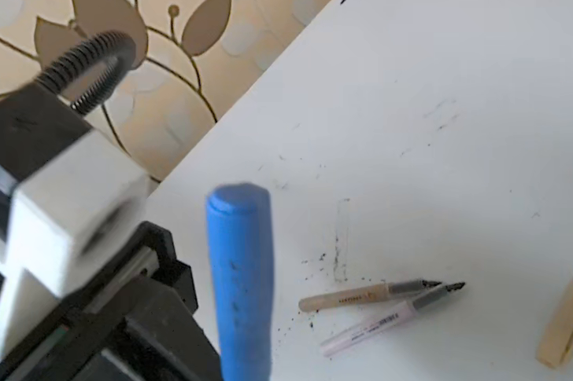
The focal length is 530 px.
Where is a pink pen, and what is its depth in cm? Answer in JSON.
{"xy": [404, 313], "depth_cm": 40.1}
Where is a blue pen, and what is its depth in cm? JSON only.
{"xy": [241, 251], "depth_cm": 10.5}
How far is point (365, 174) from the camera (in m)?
0.524
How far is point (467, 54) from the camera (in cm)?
54.2
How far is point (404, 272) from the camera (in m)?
0.430
